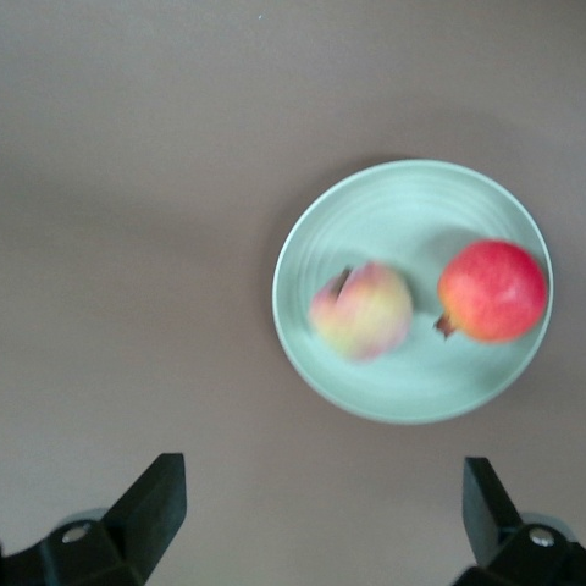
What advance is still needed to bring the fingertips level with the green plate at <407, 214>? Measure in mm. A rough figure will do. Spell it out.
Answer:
Two hundred twenty-three millimetres.
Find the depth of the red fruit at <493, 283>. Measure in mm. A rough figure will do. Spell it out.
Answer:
Three hundred thirty-five millimetres.
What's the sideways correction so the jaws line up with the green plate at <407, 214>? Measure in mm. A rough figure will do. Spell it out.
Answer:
Right by fifty-one millimetres.
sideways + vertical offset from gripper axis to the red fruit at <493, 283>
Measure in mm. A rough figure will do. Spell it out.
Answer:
Right by one hundred eight millimetres, then up by forty-seven millimetres.
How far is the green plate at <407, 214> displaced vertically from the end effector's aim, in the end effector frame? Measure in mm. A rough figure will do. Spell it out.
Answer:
Up by ninety-eight millimetres.
